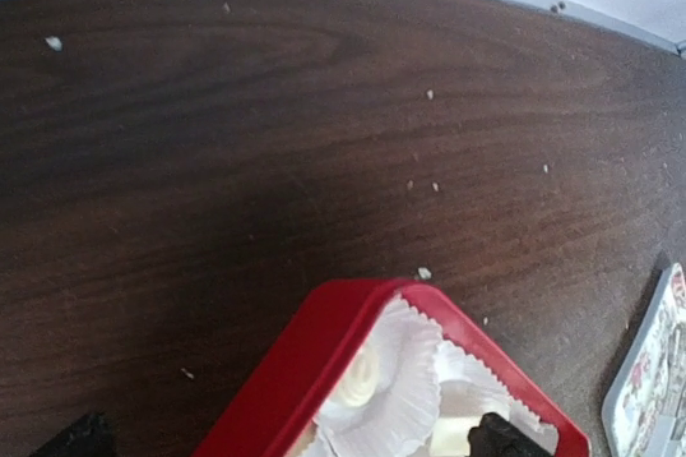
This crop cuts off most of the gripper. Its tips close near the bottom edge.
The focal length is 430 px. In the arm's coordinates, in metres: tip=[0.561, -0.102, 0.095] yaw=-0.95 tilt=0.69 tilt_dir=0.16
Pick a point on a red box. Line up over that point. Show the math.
Red box: pixel (287, 387)
Spot straight below the gripper: (239, 396)
Gap right in the picture: about 0.013 m
Gap up in the picture: about 0.006 m
Picture right, in the arm's axes = (cos(yaw), sin(yaw)) = (cos(-0.95), sin(-0.95)) = (0.582, -0.813)
Picture up, in the arm's axes = (-sin(yaw), cos(yaw)) = (0.813, 0.582)
Move = gap right * picture right + gap up * picture up = 0.013 * (0.582, -0.813) + 0.006 * (0.813, 0.582) = (0.012, -0.007) m
Goal = tip + move = (0.561, -0.102) + (0.012, -0.007) = (0.573, -0.109) m
Distance to move = sqrt(0.012^2 + (-0.007)^2) = 0.014 m
Lined up before moving (within 0.02 m)? 0.014 < 0.02, so yes
